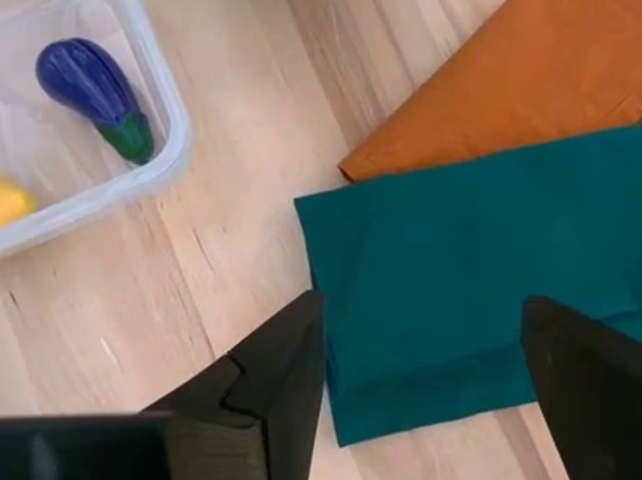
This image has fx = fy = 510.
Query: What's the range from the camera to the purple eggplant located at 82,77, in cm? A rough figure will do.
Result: Estimated at 25 centimeters.
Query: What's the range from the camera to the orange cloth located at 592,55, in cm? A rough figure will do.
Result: Estimated at 30 centimeters.
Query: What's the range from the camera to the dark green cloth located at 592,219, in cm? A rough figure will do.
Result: Estimated at 28 centimeters.
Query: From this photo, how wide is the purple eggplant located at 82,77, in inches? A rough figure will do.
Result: I'd say 1 inch.
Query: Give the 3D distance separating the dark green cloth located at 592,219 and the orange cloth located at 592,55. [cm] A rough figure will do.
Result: The distance is about 10 centimeters.
